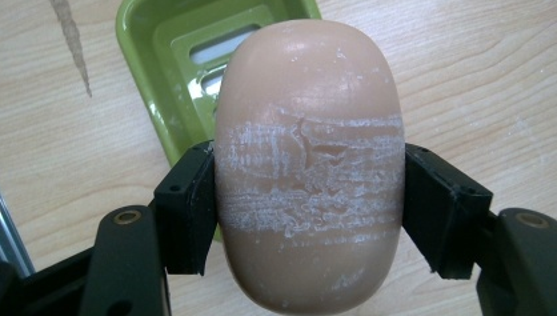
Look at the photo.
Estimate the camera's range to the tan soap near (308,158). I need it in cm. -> Somewhere near 6.8 cm.
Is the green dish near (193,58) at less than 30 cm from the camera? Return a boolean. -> True
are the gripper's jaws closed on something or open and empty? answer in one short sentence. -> they're closed on something.
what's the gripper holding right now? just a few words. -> a tan bar of soap
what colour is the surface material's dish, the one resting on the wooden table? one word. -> green
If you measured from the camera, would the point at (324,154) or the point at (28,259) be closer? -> The point at (324,154), I think.
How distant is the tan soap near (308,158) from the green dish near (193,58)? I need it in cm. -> 11.8 cm or so.
